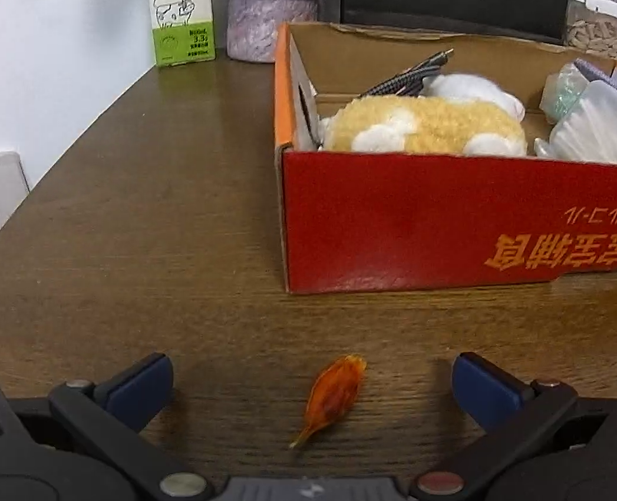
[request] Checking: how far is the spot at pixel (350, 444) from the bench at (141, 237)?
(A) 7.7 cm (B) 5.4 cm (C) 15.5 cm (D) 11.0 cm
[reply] (C)
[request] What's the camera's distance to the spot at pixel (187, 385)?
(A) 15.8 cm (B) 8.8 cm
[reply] (A)
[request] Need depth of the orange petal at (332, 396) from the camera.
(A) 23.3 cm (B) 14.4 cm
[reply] (B)
